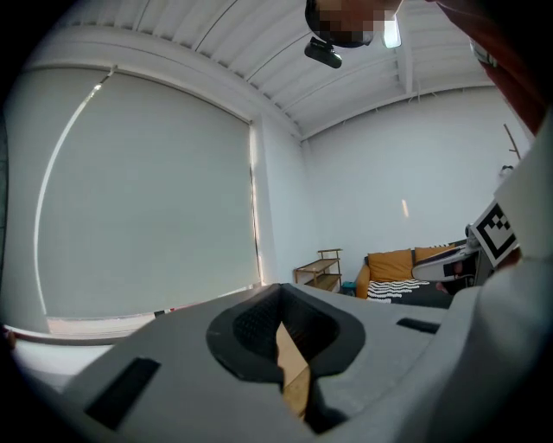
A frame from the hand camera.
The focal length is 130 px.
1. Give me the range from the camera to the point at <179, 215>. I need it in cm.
79 centimetres
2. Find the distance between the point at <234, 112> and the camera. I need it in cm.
129 centimetres
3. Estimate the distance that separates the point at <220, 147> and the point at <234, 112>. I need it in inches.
24 inches
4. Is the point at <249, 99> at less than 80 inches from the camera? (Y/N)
Y
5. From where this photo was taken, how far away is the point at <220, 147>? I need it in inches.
45 inches
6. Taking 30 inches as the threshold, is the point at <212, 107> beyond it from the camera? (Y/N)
Y
